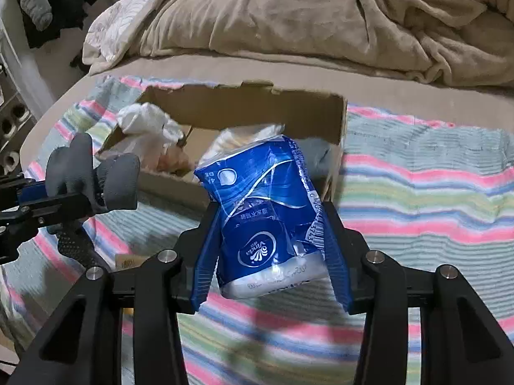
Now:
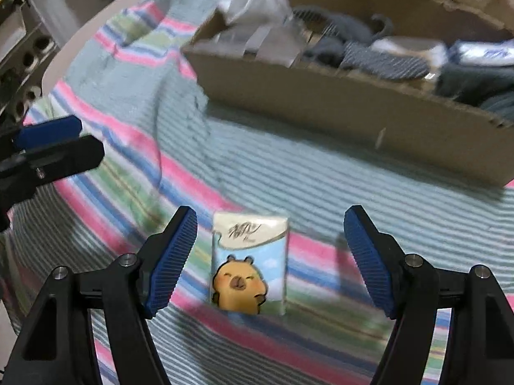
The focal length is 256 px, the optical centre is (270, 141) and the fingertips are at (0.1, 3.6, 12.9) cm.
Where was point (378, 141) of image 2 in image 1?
[206, 207]
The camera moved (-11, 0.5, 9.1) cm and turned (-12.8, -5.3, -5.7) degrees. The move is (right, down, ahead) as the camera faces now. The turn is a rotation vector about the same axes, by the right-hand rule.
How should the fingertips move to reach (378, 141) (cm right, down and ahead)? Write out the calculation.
In image 1: (206, 207)
Lens distortion: too large to triangulate
Depth ≈ 15.8 cm
Right of the camera ≈ 7.1 cm
Down from the camera ≈ 0.0 cm
From the fingertips = (right, down, depth) - fingertips = (7.1, 0.0, 15.8) - (0.1, 3.6, 12.9) = (7.0, -3.6, 2.9) cm
Is that point where the fingertips would close? no
